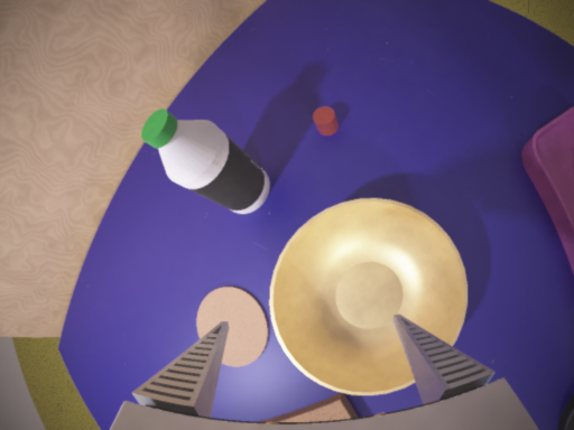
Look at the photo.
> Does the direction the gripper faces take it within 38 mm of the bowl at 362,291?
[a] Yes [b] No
[b] No
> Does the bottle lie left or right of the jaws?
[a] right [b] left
[b] left
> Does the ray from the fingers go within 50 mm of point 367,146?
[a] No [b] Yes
[a] No
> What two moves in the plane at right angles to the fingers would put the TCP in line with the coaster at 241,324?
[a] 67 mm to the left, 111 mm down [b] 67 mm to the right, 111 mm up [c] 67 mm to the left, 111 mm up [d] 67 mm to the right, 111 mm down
[a] 67 mm to the left, 111 mm down
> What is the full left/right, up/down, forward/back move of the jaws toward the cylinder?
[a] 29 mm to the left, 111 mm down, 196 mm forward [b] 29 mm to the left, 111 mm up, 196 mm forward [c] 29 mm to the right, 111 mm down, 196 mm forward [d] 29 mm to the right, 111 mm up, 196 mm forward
[d] 29 mm to the right, 111 mm up, 196 mm forward
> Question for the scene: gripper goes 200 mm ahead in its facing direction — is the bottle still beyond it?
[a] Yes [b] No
[b] No
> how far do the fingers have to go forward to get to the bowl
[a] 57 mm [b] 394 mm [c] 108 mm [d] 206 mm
[c] 108 mm
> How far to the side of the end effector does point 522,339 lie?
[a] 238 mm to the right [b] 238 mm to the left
[a] 238 mm to the right
